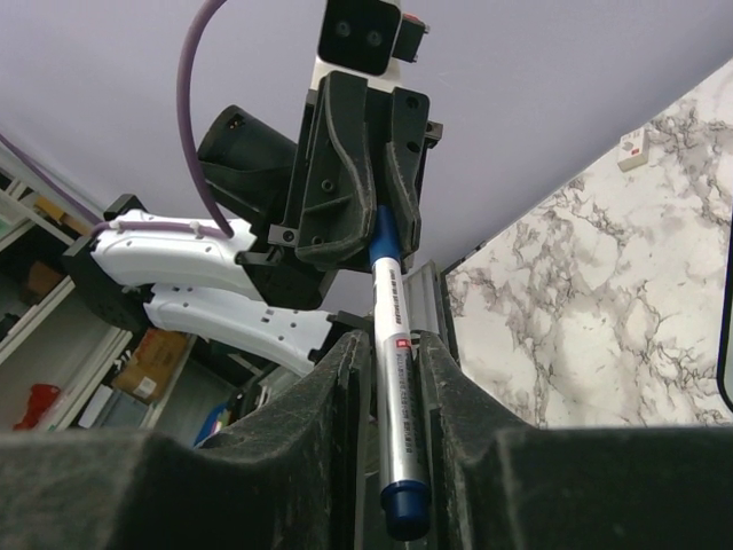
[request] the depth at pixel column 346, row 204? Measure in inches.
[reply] 9.2
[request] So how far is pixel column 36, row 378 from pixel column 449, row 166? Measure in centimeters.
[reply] 223.9
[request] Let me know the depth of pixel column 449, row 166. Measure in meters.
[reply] 0.712
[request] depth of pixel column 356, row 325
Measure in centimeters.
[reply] 52.1
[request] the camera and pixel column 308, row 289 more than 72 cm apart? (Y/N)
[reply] N
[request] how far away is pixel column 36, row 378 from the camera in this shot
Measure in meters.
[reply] 2.236
